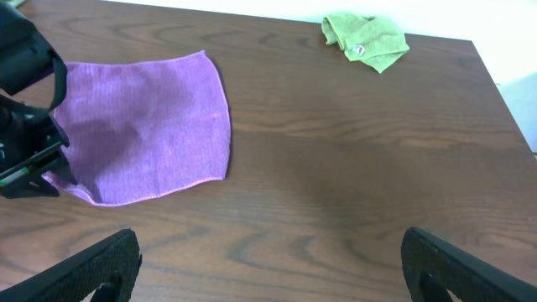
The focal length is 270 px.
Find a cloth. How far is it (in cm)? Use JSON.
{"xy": [367, 37], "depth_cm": 59.5}
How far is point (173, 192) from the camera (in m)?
0.429
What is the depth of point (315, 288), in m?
0.379
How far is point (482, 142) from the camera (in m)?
0.538
